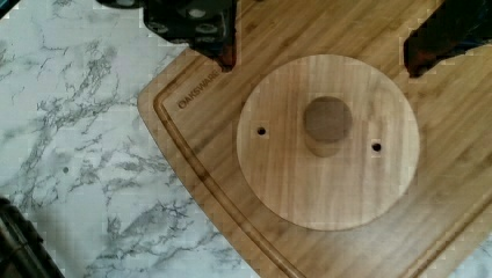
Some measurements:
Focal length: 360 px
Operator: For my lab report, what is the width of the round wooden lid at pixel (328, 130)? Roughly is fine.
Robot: 14 cm
